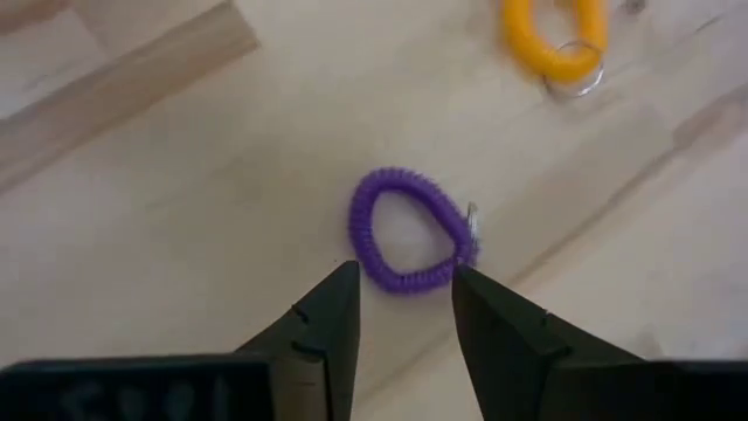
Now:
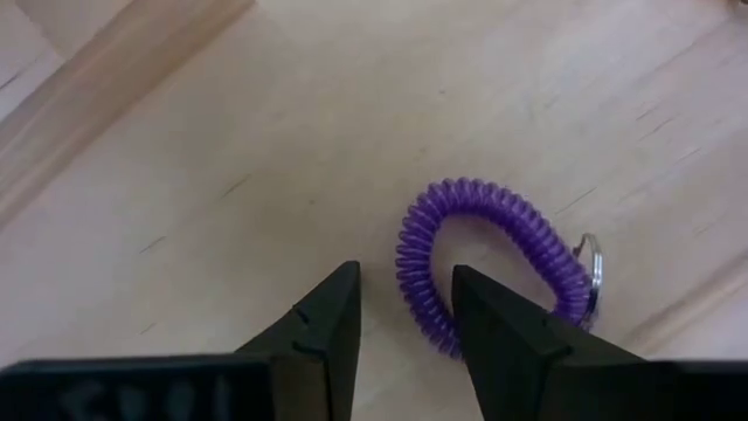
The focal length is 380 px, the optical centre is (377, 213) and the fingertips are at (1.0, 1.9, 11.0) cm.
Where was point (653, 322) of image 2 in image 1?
[529, 271]
